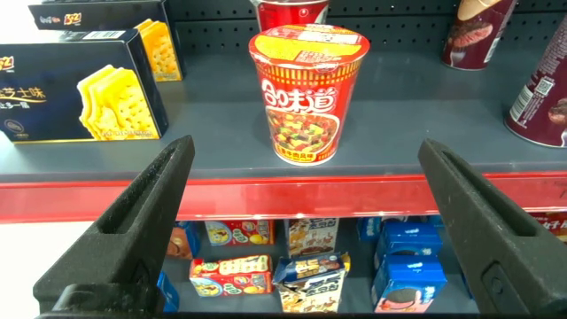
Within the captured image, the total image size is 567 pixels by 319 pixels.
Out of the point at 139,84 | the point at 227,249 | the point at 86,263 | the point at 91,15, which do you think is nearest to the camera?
the point at 86,263

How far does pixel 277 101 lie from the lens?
0.22 metres

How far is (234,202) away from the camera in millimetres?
253

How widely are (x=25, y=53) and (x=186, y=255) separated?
0.45 m

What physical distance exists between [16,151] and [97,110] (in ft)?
0.30

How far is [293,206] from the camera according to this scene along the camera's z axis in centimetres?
25.5

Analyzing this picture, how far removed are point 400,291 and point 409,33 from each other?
40.6cm

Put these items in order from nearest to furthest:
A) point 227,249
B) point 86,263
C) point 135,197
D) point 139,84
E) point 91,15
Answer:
point 86,263, point 135,197, point 139,84, point 91,15, point 227,249

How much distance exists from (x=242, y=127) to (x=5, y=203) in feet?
0.72

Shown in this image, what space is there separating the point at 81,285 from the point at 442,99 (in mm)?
374

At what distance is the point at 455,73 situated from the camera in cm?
39.5

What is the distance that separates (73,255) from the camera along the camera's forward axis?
0.225 ft

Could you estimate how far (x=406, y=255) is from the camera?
477 mm

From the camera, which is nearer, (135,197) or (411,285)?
(135,197)

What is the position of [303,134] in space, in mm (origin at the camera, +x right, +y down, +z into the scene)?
(15, -20, 230)

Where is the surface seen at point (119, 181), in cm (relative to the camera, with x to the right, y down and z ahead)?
(-14.3, 1.9, 25.0)

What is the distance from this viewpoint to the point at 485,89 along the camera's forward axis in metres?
0.36

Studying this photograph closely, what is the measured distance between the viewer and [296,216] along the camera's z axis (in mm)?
259

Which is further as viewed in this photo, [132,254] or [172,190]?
[172,190]

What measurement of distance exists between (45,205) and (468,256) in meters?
0.31

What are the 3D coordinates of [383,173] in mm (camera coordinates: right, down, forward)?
(86, 12, 253)

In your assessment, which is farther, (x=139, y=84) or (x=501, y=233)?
(x=139, y=84)

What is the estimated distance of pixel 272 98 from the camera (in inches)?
8.61
